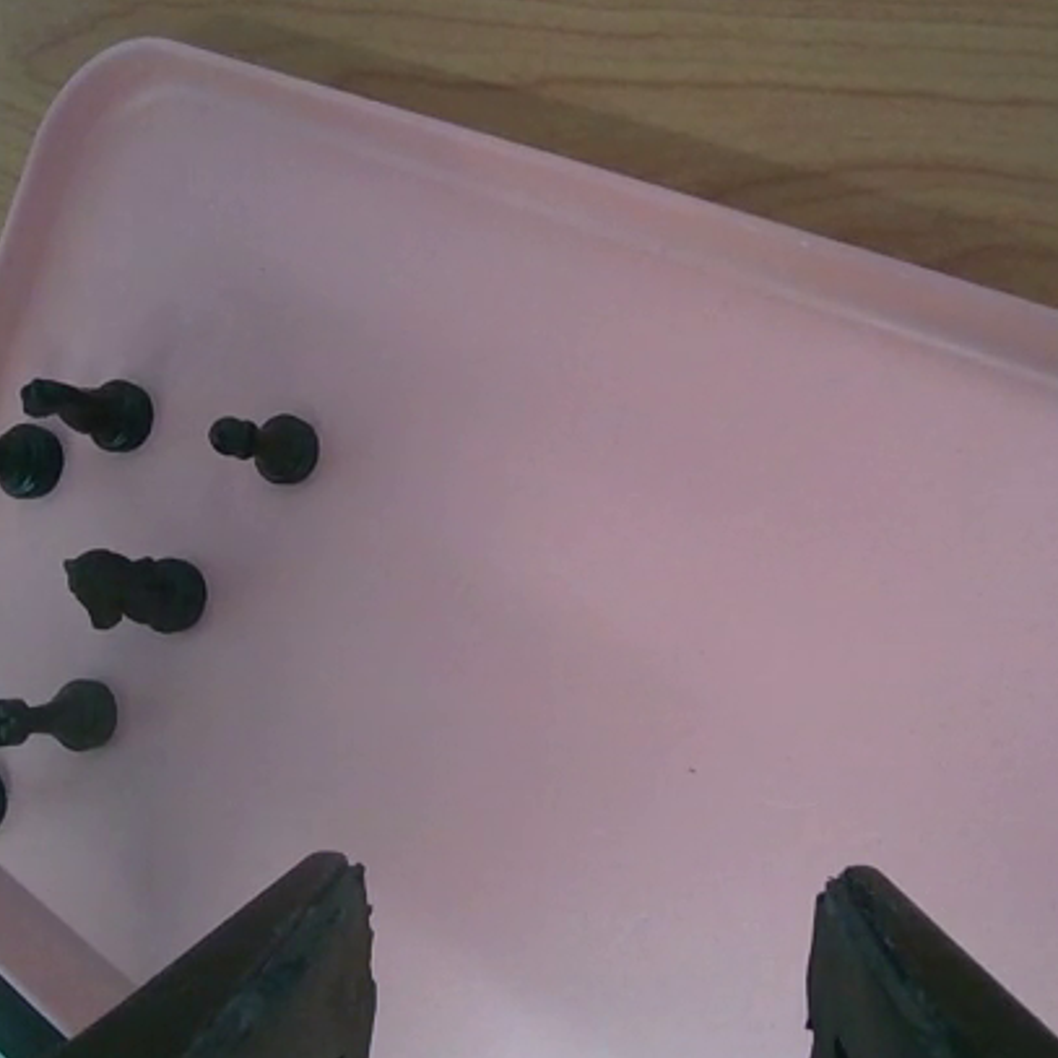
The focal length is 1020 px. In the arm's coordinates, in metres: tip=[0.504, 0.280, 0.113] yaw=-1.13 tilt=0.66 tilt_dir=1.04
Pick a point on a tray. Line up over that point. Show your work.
Tray: at (796, 612)
Where the gripper would land: (815, 790)
Offset right in the picture ≈ -0.003 m
Offset up in the picture ≈ 0.031 m
Picture right, in the arm's axes = (cos(yaw), sin(yaw)) = (cos(-1.13), sin(-1.13)) = (0.427, -0.904)
Picture up, in the arm's axes = (-sin(yaw), cos(yaw)) = (0.904, 0.427)
Move = offset right * picture right + offset up * picture up = -0.003 * (0.427, -0.904) + 0.031 * (0.904, 0.427) = (0.027, 0.016) m
Goal = tip + move = (0.504, 0.280) + (0.027, 0.016) = (0.531, 0.296) m
Length of the move = sqrt(0.027^2 + 0.016^2) = 0.031 m
Lined up before moving (within 0.02 m)? 0.031 >= 0.02, so no
